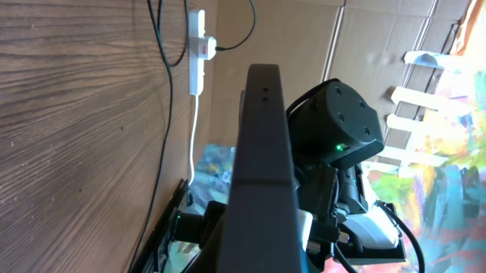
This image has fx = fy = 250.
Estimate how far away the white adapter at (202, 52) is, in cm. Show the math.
Physical size: about 6.1 cm
Opposite edges: (189, 52), (215, 52)
Size in the image = 215 - 189 = 26 px
Depth = focal length * physical size / size in the image = 250 * 6.1 / 26 = 58.7 cm
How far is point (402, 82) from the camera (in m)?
0.939
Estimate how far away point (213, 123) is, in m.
1.043
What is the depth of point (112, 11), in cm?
27.2
